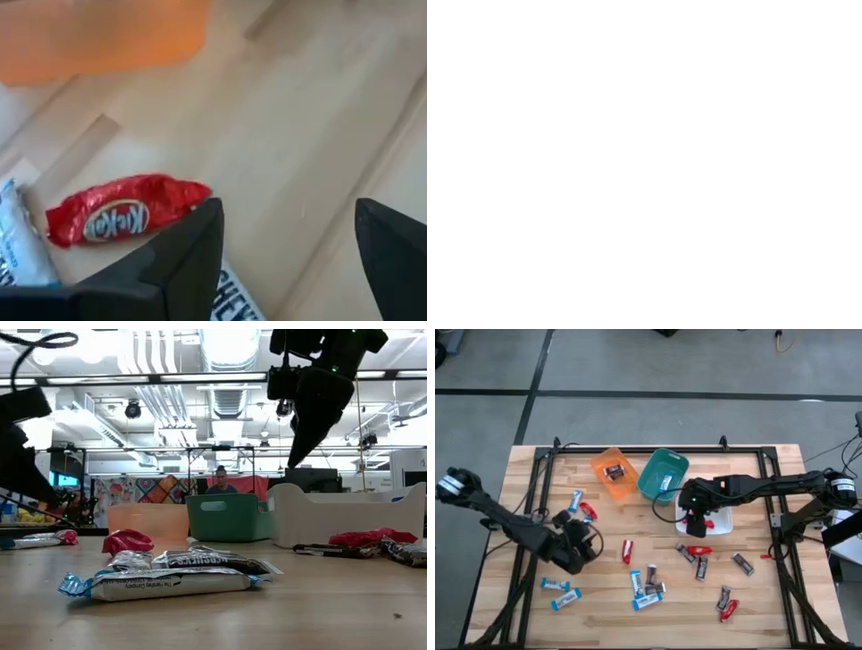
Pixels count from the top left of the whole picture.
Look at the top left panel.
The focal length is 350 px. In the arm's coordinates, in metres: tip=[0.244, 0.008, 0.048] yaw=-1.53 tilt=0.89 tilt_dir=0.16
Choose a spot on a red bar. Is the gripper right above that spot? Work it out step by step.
Red bar: at (126, 208)
Where the gripper would land: (301, 259)
Error right in the image ≈ -0.087 m
Error up in the image ≈ 0.028 m
Image right, in the arm's axes = (cos(yaw), sin(yaw)) = (cos(-1.53), sin(-1.53)) = (0.041, -0.999)
Image up, in the arm's axes = (-sin(yaw), cos(yaw)) = (0.999, 0.041)
Move = error right · image right + error up · image up = -0.087 · (0.041, -0.999) + 0.028 · (0.999, 0.041) = (0.024, 0.088) m
Goal = tip + move = (0.244, 0.008) + (0.024, 0.088) = (0.268, 0.096) m
Length of the move = √(0.024² + 0.088²) = 0.091 m
Lined up (within 0.02 m)? 0.091 ≥ 0.02, so no
